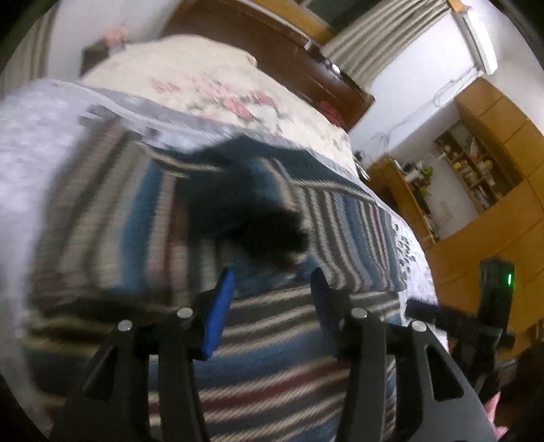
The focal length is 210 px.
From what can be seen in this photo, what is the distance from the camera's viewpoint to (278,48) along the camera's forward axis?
44.67 inches

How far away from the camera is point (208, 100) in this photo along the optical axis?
689 millimetres

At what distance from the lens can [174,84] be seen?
610 millimetres

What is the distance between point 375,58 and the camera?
45.02 inches

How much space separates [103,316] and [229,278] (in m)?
0.102

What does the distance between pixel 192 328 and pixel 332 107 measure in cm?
186.8

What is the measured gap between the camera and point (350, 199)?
320 millimetres

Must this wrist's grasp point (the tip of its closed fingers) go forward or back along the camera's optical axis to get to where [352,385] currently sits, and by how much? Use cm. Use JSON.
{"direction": "back", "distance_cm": 8.6}

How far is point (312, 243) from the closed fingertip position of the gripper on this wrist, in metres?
0.117

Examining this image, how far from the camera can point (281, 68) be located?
4.143 ft

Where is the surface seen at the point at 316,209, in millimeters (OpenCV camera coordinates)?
(57, -18, 271)

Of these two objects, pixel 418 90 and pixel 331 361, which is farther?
pixel 418 90

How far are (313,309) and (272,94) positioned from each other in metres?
1.205

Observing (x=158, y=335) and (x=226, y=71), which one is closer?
(x=158, y=335)

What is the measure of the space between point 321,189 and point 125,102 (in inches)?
13.20

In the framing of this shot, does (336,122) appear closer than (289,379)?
No

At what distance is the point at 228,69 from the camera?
2.959 feet

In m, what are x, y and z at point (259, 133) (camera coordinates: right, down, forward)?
(-0.022, -0.144, 0.315)

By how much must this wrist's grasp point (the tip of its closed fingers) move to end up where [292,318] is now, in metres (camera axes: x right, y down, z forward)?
(0.018, 0.053, 0.048)

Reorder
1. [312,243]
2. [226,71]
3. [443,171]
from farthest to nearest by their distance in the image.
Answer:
[443,171]
[226,71]
[312,243]

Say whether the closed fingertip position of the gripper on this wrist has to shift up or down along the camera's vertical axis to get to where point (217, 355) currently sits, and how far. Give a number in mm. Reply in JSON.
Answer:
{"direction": "down", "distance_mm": 71}

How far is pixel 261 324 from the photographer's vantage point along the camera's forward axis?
0.166 metres

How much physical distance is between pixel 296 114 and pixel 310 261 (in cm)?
112.9

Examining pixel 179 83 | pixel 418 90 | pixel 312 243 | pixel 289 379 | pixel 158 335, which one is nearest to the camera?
pixel 158 335

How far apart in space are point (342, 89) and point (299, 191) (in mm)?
1698

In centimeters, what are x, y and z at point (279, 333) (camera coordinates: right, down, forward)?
(0.5, 9.8, 16.7)

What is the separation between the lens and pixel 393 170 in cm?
207.2
